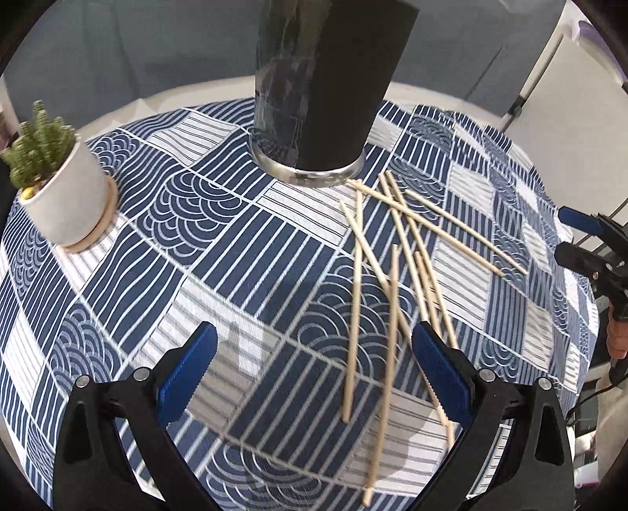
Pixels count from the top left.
> How much farther off is the spot at pixel (292, 236) than the spot at pixel (215, 317), in cm?
Approximately 3.6 cm.
> How far away from the viewer does the spot at pixel (241, 140) sit, in cm?
Approximately 21.4 cm.
> Need to know the nearer one: the spot at pixel (334, 408) or the spot at pixel (489, 204).
The spot at pixel (334, 408).
> Measure how far the spot at pixel (489, 204) and the spot at pixel (357, 141) are from each other. [cm]
Approximately 20.8 cm.
> Is it more than 30 cm from the camera to the spot at pixel (357, 141)?
No.
> Let me know the depth of the spot at pixel (434, 438). [cm]
Approximately 12.3 cm.
> Kindly provide the distance between the spot at pixel (334, 408) and the spot at pixel (434, 438). [cm]
Approximately 8.6 cm.
